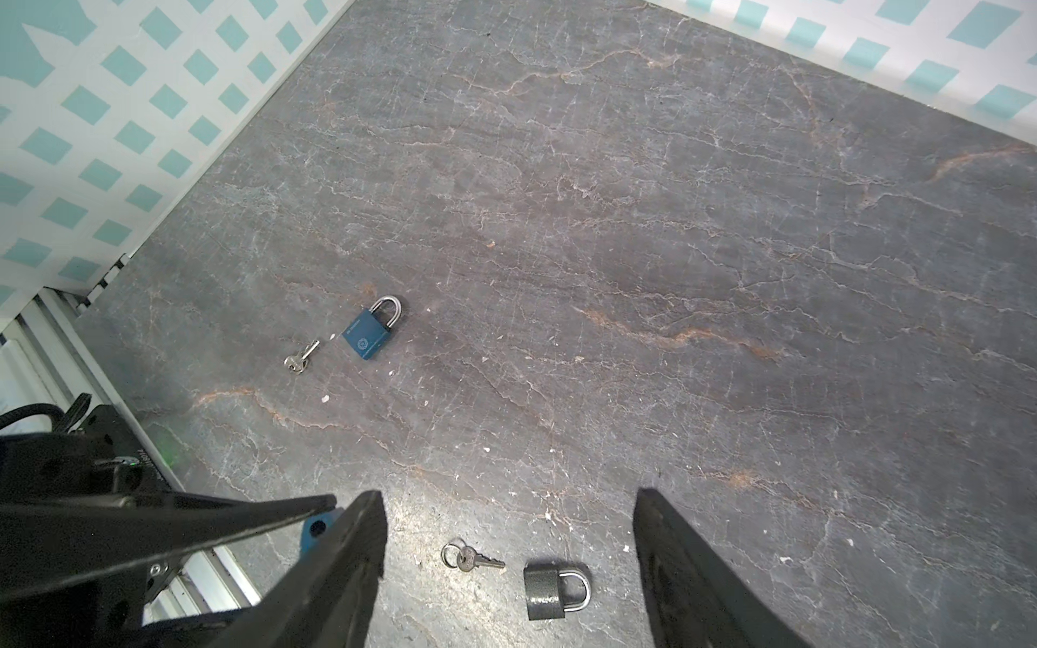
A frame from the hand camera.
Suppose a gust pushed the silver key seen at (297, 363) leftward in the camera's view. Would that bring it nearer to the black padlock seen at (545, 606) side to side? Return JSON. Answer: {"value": "no"}
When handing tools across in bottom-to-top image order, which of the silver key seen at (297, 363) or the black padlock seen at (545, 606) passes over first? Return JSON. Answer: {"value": "the black padlock"}
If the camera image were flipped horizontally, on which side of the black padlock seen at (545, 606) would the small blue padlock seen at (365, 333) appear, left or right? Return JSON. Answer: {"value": "right"}
